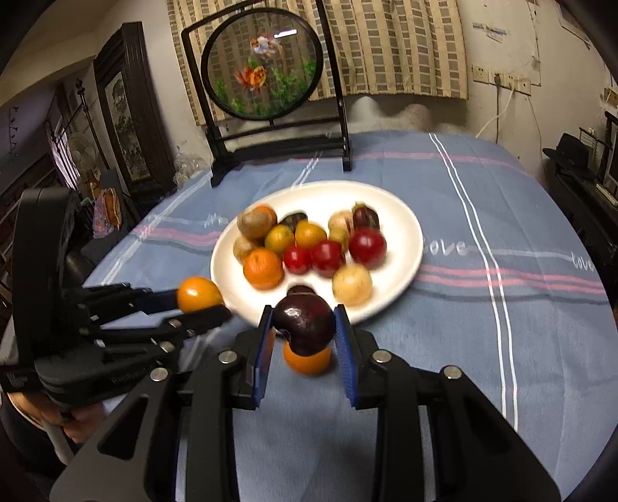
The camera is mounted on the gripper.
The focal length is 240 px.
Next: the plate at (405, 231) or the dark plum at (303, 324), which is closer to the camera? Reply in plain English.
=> Between the plate at (405, 231) and the dark plum at (303, 324), the one more in the foreground is the dark plum.
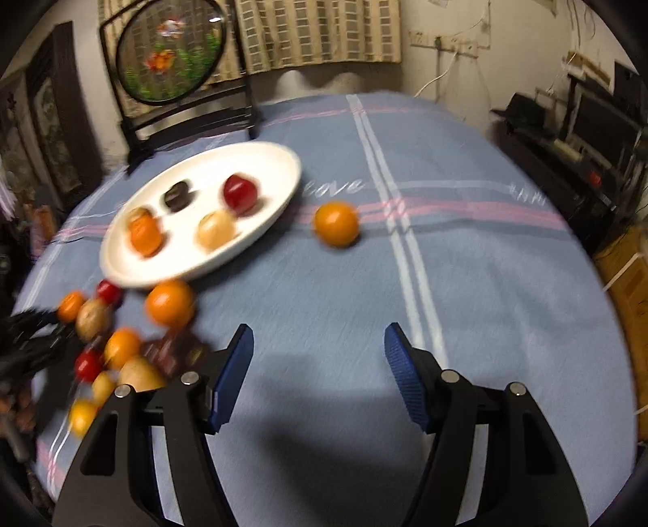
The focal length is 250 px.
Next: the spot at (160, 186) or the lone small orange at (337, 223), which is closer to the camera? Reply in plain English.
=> Between the spot at (160, 186) and the lone small orange at (337, 223), the one more in the foreground is the lone small orange at (337, 223).
